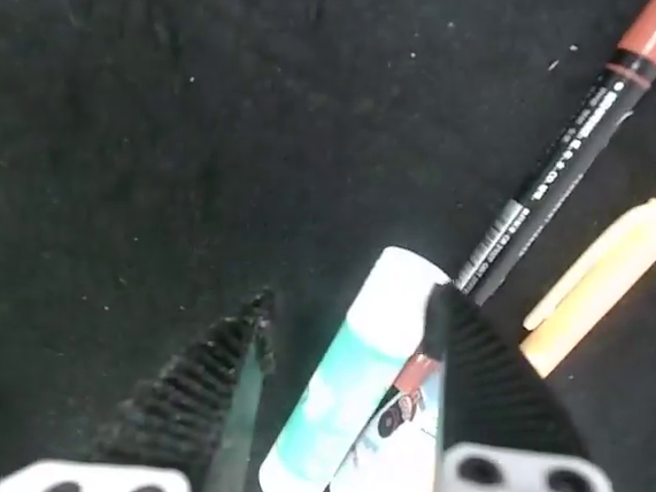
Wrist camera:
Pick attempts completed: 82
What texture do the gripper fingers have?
The gripper fingers have a ribbed, ridged texture.

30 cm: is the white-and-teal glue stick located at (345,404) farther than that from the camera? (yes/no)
no

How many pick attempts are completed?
82 pick attempts

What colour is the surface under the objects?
The surface is black.

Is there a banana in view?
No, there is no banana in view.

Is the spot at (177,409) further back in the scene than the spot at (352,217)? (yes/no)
no

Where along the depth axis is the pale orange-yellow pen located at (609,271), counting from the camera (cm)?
13.7 cm

